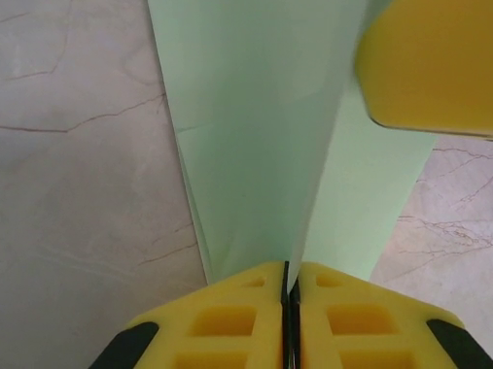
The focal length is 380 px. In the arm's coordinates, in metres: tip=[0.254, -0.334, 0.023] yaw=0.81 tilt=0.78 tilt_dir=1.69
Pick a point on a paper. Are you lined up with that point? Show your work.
Paper: at (273, 97)
Where the gripper would land if lowered vertically: (277, 276)
Error right in the picture ≈ -0.002 m
Error up in the picture ≈ 0.046 m
Picture right, in the arm's axes = (cos(yaw), sin(yaw)) = (cos(0.81), sin(0.81)) = (0.689, 0.724)
Picture up, in the arm's axes = (-sin(yaw), cos(yaw)) = (-0.724, 0.689)
Move = error right * picture right + error up * picture up = -0.002 * (0.689, 0.724) + 0.046 * (-0.724, 0.689) = (-0.035, 0.030) m
New position = tip + move = (0.254, -0.334) + (-0.035, 0.030) = (0.219, -0.304) m
Distance to move = sqrt((-0.035)^2 + 0.030^2) = 0.046 m
Lined up (within 0.02 m)? 0.046 >= 0.02, so no
